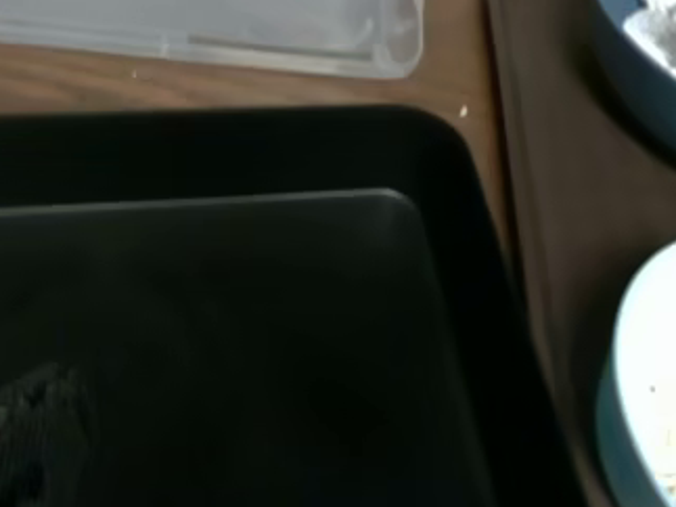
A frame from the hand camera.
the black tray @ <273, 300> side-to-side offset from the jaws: 42 millimetres left
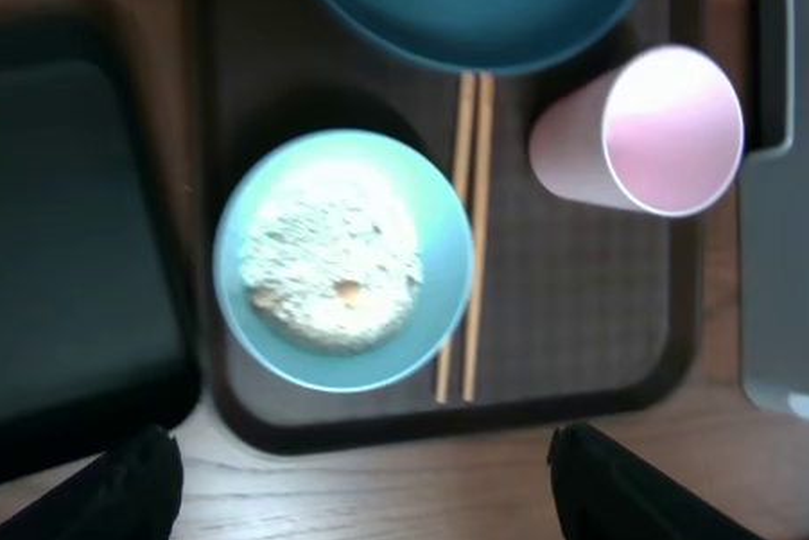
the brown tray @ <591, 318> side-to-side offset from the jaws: 141 millimetres right
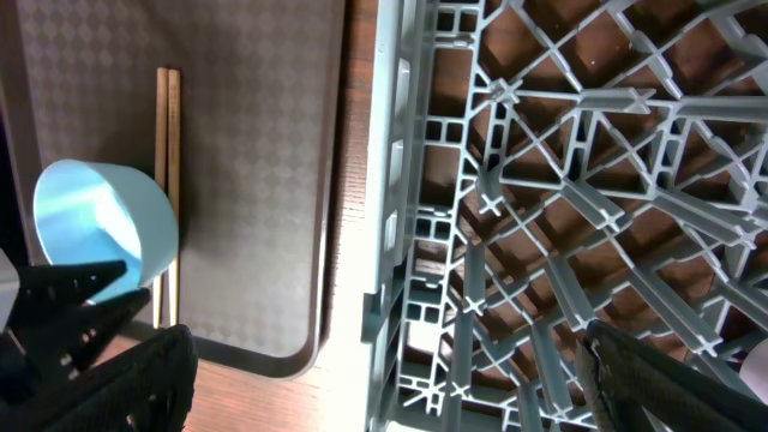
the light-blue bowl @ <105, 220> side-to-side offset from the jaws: 253 millimetres left
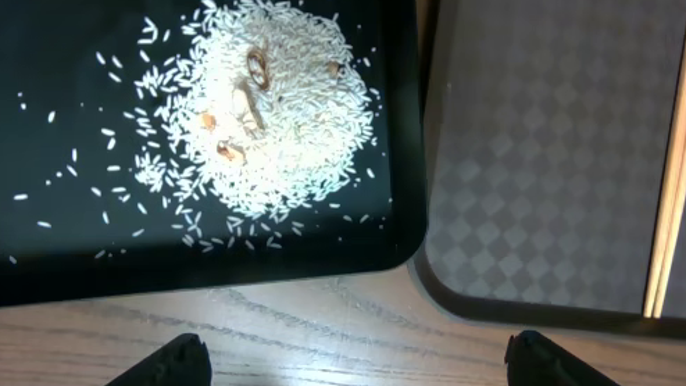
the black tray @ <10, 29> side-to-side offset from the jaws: 182 millimetres left
